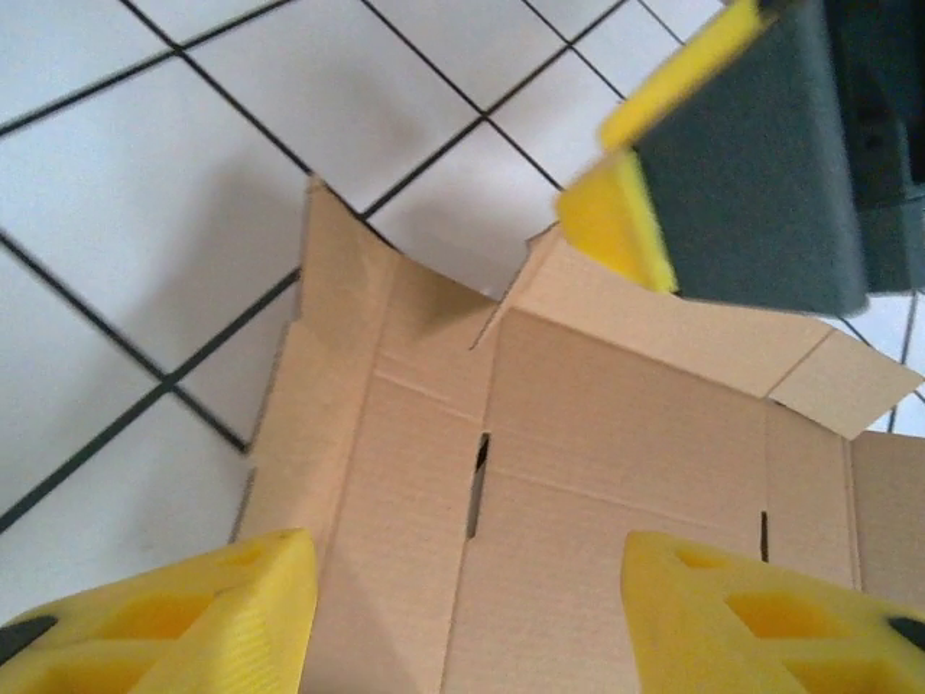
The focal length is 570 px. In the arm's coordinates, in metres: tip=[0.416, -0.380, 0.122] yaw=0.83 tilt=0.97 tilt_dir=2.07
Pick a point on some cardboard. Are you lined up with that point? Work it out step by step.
Cardboard: pixel (622, 408)
Where the gripper would land if lowered vertically: (322, 586)
Error right in the image ≈ 0.127 m
Error up in the image ≈ 0.079 m
Image right, in the arm's axes = (cos(yaw), sin(yaw)) = (cos(0.83), sin(0.83)) = (0.675, 0.738)
Image up, in the arm's axes = (-sin(yaw), cos(yaw)) = (-0.738, 0.675)
Move = error right · image right + error up · image up = 0.127 · (0.675, 0.738) + 0.079 · (-0.738, 0.675) = (0.027, 0.147) m
Target = tip + move = (0.416, -0.380) + (0.027, 0.147) = (0.443, -0.233) m
Distance to move = √(0.027² + 0.147²) = 0.149 m
Lined up (within 0.02 m)? 0.149 ≥ 0.02, so no
